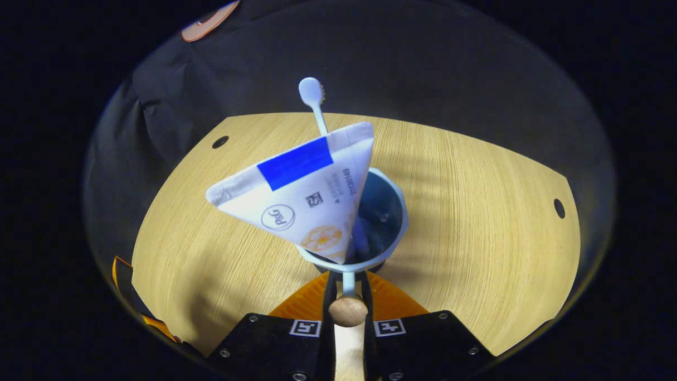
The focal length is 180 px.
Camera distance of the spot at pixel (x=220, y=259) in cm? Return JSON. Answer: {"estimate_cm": 19.9}
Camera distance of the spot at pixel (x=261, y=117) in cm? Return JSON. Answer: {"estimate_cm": 40.4}
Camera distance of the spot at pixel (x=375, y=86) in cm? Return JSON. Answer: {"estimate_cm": 25.8}
